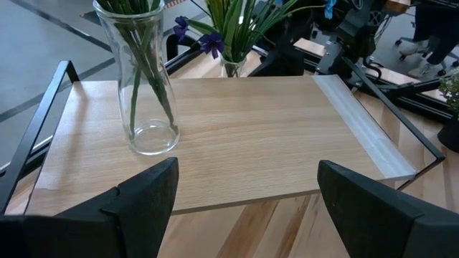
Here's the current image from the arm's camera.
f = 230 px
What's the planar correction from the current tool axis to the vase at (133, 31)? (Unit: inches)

3.1 left / 2.6 up

